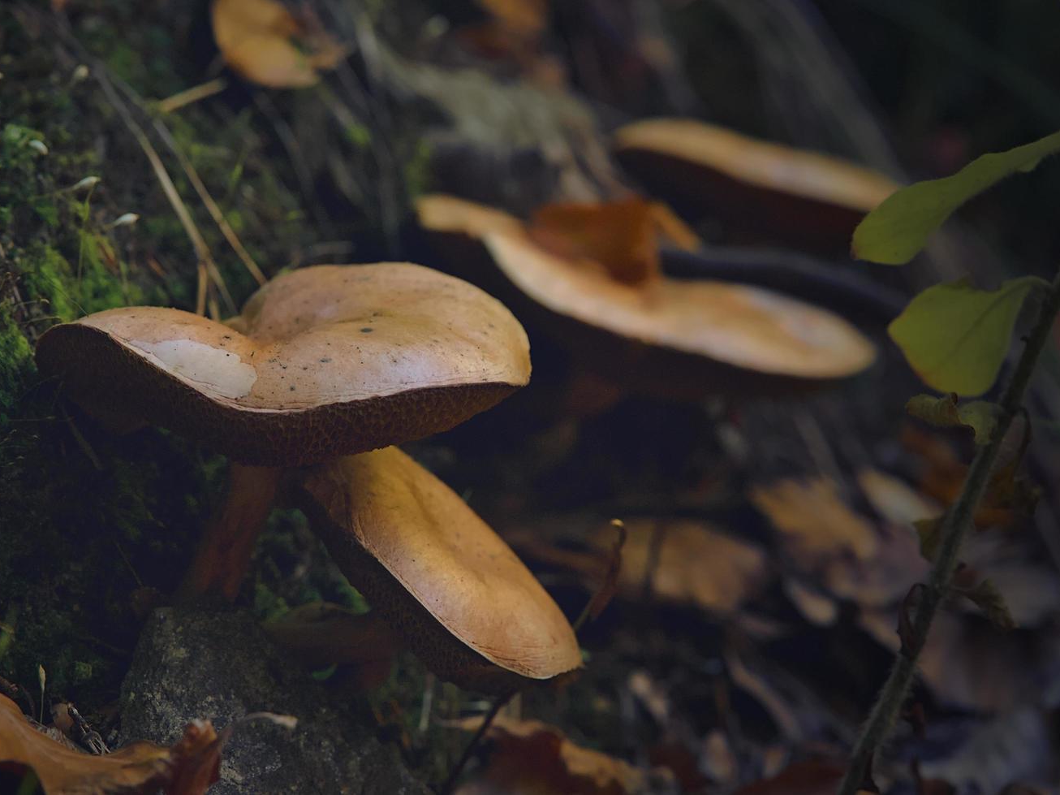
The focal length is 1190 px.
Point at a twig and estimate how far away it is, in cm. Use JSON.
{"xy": [158, 171], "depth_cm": 26.1}
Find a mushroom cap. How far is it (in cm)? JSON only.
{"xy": [300, 363], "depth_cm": 19.8}
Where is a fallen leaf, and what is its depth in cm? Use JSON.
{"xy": [652, 559], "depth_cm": 33.0}
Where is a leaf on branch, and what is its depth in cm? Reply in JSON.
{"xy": [945, 196], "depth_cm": 20.8}
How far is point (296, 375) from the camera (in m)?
0.196
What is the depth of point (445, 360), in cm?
20.2
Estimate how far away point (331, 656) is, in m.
0.236
